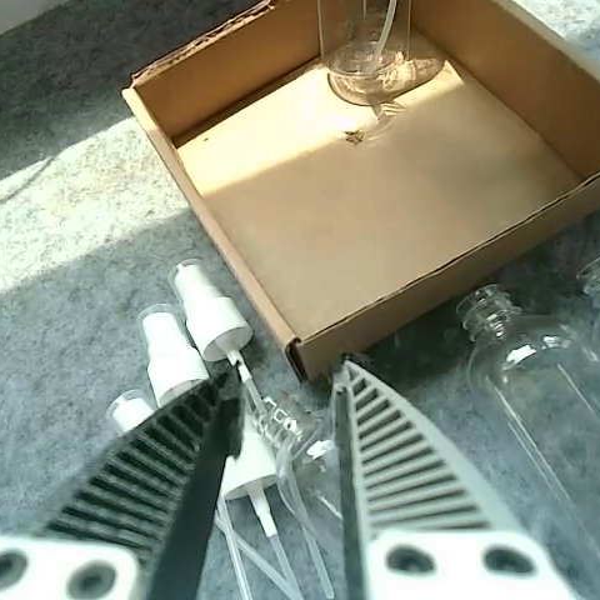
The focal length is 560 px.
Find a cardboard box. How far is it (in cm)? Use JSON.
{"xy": [381, 211], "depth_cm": 24.7}
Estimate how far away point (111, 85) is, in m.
0.319
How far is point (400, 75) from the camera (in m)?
0.275
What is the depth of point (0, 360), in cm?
26.0
